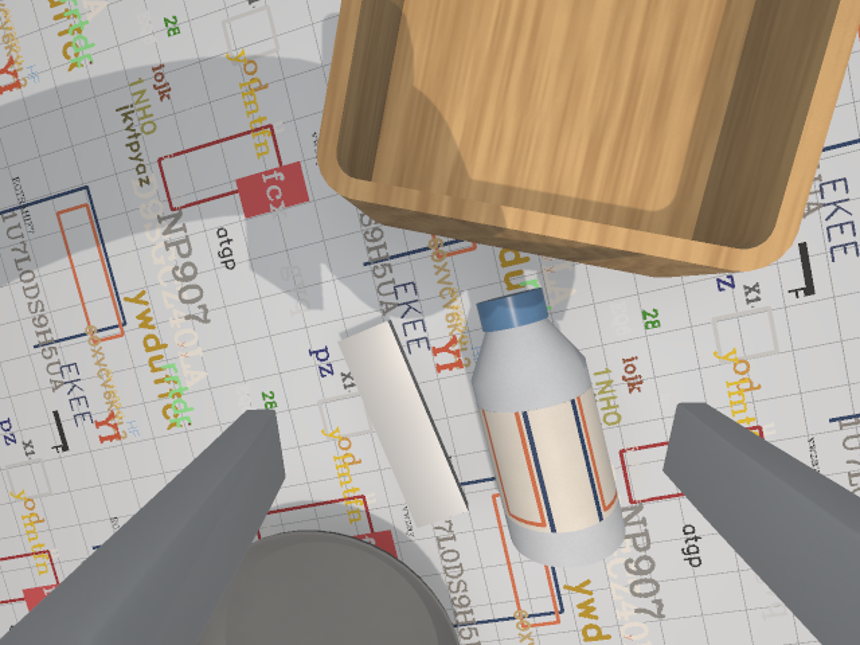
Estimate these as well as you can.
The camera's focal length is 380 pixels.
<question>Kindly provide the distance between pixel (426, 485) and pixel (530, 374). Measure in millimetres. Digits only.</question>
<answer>93</answer>
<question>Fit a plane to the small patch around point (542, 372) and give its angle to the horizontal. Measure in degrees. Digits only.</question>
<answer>30</answer>
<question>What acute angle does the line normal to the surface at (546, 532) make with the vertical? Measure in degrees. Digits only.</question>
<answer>23</answer>
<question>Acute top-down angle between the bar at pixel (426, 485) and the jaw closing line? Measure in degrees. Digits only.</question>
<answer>68</answer>
